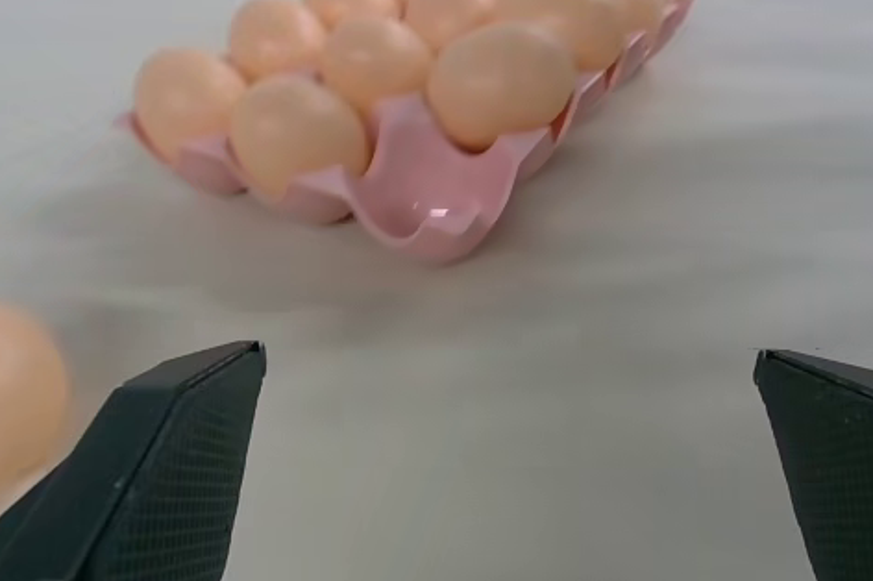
The span of the egg at (x=504, y=80) from edge to edge is 3.2 centimetres.
The camera sees the egg at (x=504, y=80) at a depth of 21.1 centimetres.
